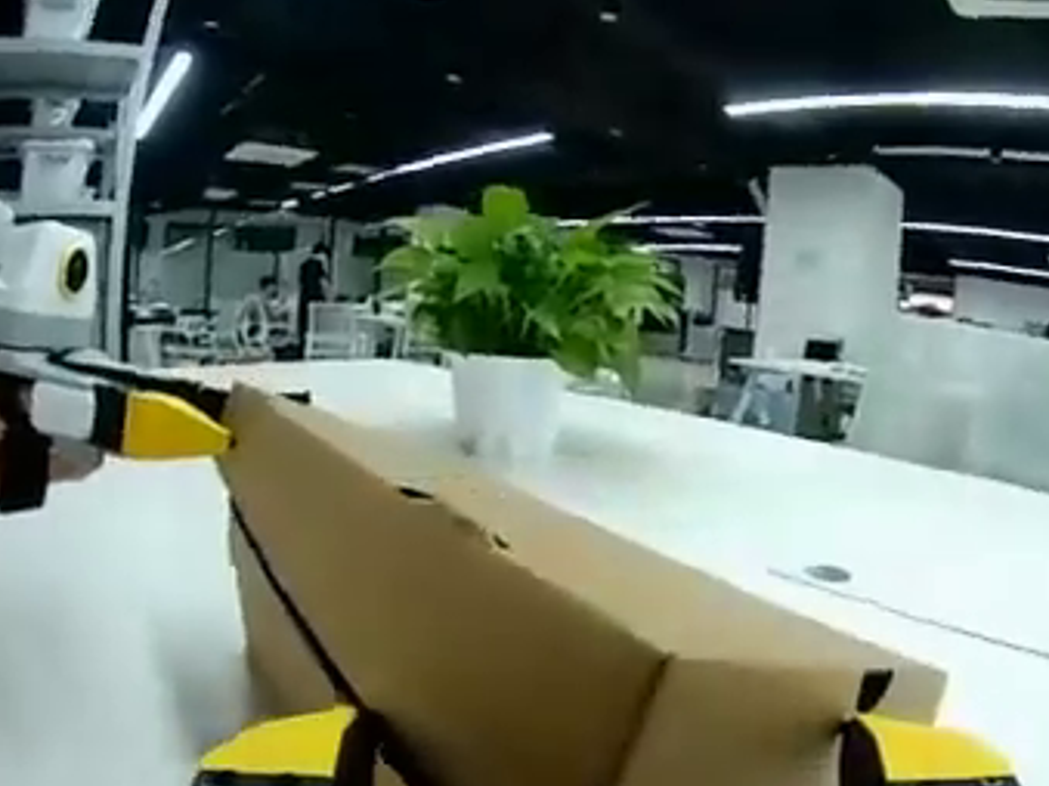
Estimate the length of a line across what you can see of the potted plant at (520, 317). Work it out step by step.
Real size: about 28.2 cm
Edges: (448, 349), (655, 259)
Apparent size = sqrt((655 - 448)^2 + (349 - 259)^2) = 226 px
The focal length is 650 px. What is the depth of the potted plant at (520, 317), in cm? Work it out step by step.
Distance = focal length * real size / apparent size = 650 * 28.2 / 226 = 81.1 cm
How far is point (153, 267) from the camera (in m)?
4.930
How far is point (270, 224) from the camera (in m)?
5.186
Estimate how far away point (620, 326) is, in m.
0.796
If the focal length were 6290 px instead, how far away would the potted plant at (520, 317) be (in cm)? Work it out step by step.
Distance = focal length * real size / apparent size = 6290 * 28.2 / 226 = 784.9 cm
